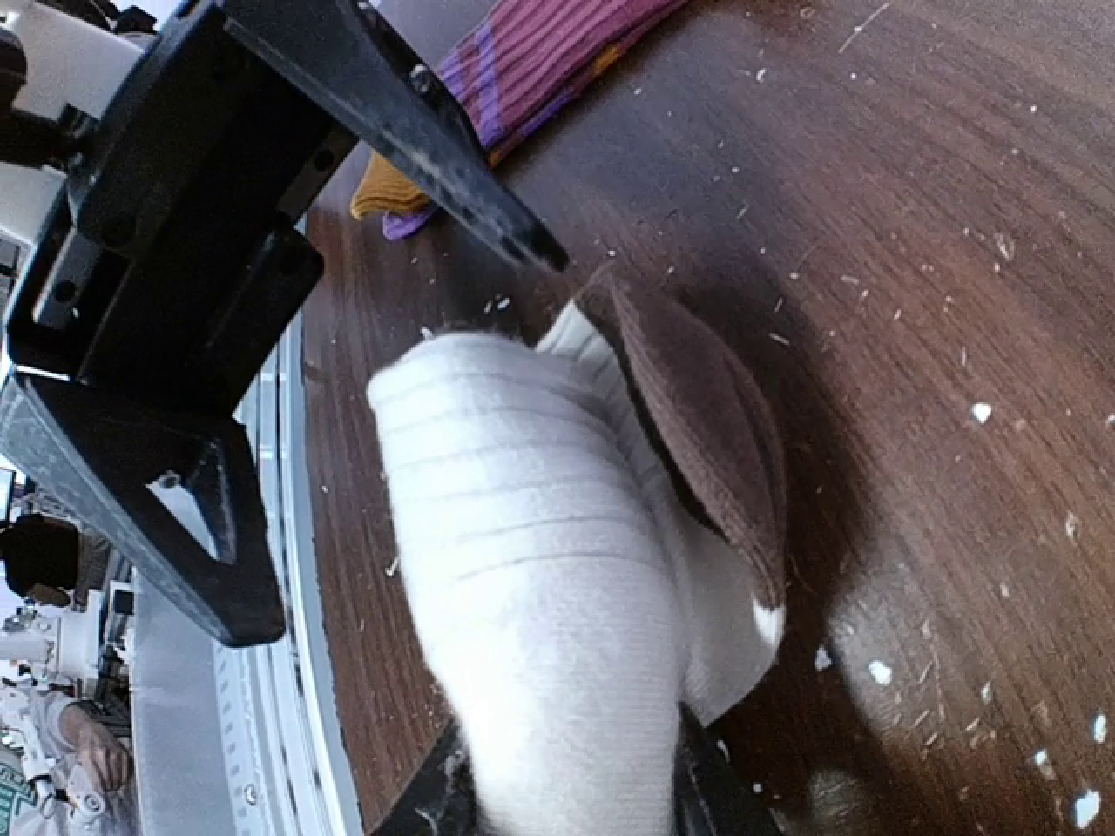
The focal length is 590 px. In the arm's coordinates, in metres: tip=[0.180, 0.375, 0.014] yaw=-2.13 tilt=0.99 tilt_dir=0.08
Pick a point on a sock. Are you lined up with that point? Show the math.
Sock: pixel (532, 56)
Where the gripper would land if it went straight down: (625, 720)
Offset right in the image: about -0.022 m
Offset up in the image: about 0.193 m
Image right, in the arm's axes = (cos(yaw), sin(yaw)) = (cos(-2.13), sin(-2.13)) = (-0.531, -0.848)
Image up, in the arm's axes = (-sin(yaw), cos(yaw)) = (0.848, -0.531)
Move = offset right * image right + offset up * image up = -0.022 * (-0.531, -0.848) + 0.193 * (0.848, -0.531) = (0.175, -0.084) m
Target = tip + move = (0.180, 0.375) + (0.175, -0.084) = (0.355, 0.291) m
Length of the move = sqrt(0.175^2 + (-0.084)^2) = 0.194 m
Lined up (within 0.02 m)? 0.194 >= 0.02, so no
